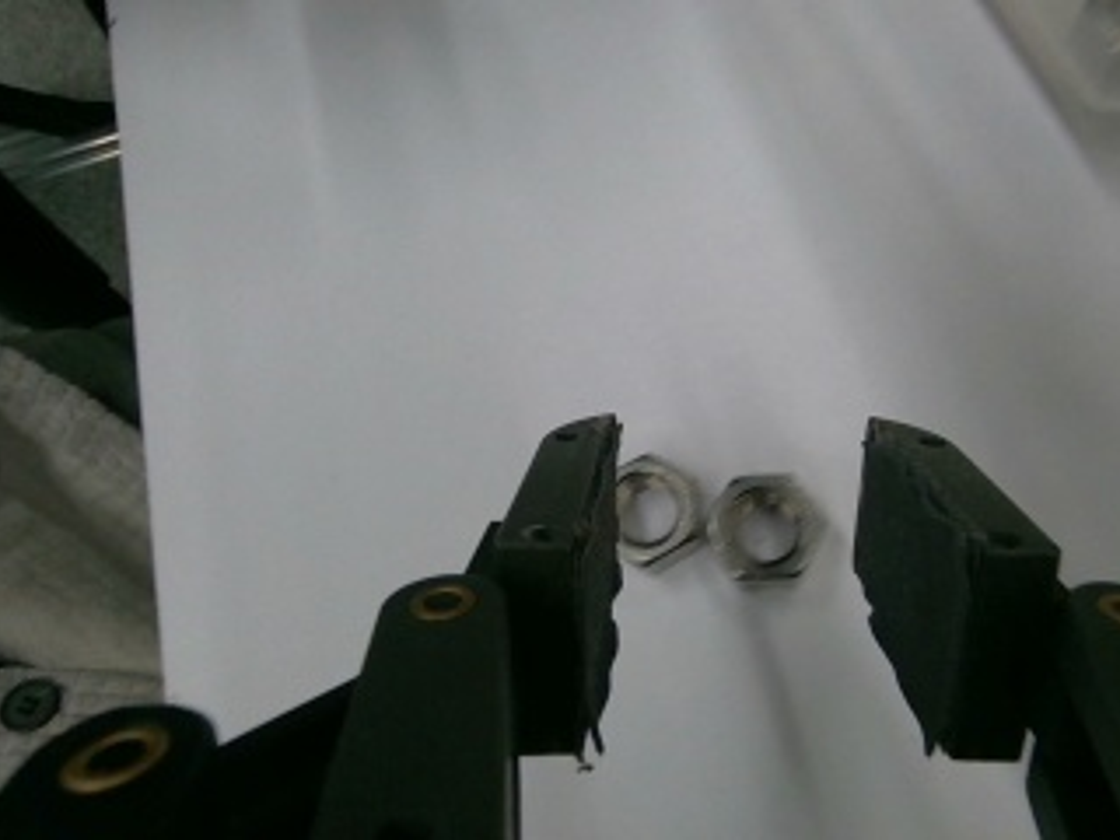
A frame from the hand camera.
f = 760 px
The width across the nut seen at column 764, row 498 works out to 2.1 centimetres.
